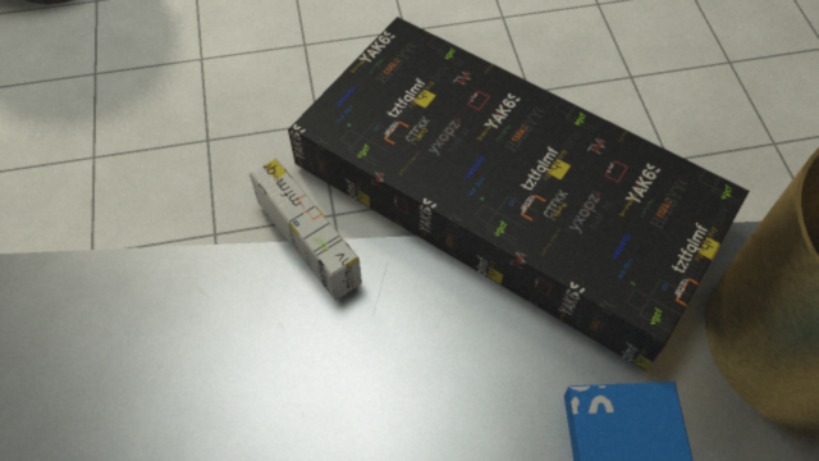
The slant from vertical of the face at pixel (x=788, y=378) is 1°.
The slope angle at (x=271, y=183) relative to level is 0°.
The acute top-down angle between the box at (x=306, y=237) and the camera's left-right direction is 53°.
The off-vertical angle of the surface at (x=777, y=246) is 0°.
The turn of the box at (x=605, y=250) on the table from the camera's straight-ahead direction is 56°.
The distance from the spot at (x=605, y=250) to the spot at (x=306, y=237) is 118 millimetres.
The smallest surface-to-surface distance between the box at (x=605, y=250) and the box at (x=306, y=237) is 13 millimetres.
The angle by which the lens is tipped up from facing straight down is 31°.
